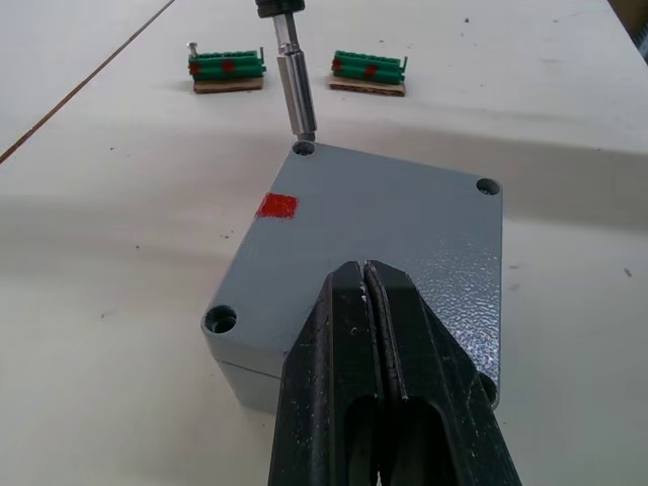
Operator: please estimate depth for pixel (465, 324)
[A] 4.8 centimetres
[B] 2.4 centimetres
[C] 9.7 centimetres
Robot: C
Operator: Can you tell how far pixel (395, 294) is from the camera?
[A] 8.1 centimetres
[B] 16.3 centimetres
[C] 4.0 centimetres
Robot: A
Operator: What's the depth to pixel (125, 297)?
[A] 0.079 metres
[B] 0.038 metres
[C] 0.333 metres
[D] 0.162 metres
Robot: D
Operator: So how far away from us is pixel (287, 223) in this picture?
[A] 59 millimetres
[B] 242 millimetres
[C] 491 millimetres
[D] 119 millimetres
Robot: D
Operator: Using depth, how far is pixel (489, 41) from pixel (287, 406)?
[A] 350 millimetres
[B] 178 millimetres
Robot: A
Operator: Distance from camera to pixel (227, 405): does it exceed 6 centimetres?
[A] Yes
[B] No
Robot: A
